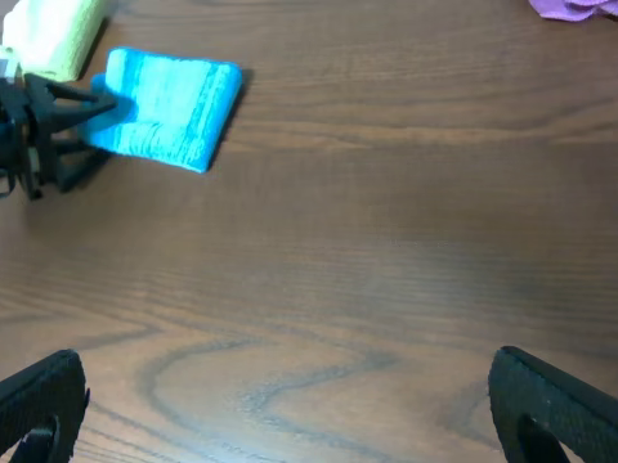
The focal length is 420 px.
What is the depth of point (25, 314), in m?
0.405
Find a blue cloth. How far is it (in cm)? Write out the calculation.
Location: (175, 91)
Endpoints: (149, 157), (172, 56)
Size in the image = √((172 − 149)² + (157 − 56)²) = 104 px
Physical size ≈ 10.9 cm
Depth = focal length × physical size ÷ size in the image = 420 × 10.9 ÷ 104 = 44.0 cm
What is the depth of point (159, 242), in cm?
39.5
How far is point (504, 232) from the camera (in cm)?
31.0
